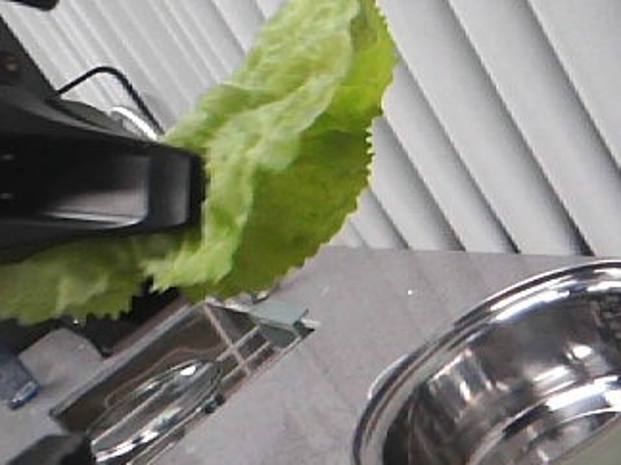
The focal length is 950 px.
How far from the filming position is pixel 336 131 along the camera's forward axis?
0.27 metres

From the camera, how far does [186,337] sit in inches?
63.07

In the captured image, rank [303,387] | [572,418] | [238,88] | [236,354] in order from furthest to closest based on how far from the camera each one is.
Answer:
1. [236,354]
2. [303,387]
3. [572,418]
4. [238,88]

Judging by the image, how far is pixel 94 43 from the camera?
1.76m

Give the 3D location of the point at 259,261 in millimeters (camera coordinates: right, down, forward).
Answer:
(-15, 8, 278)

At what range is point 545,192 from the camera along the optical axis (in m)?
1.04

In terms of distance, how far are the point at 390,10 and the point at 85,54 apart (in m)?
0.93

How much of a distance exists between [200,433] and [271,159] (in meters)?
0.97

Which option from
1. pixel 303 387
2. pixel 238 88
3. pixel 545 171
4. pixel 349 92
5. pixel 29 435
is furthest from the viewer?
pixel 29 435

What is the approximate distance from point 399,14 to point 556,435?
0.55 metres

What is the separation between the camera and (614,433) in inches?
18.89

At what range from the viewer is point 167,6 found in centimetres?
144.6

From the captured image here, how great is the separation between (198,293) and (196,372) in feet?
3.79

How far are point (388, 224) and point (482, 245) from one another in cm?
20.9

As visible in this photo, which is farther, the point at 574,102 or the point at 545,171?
the point at 545,171

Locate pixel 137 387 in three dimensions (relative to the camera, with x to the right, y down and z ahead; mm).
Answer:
(-269, 243, 1500)

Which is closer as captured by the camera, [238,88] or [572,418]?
[238,88]

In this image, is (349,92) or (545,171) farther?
(545,171)

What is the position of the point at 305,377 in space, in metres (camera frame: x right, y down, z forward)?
(-0.006, 0.179, 1.163)

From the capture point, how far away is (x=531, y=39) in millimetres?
896

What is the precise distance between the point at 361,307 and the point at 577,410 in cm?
63.6

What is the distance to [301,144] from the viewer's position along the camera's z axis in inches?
10.51

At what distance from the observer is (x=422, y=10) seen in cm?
101.6
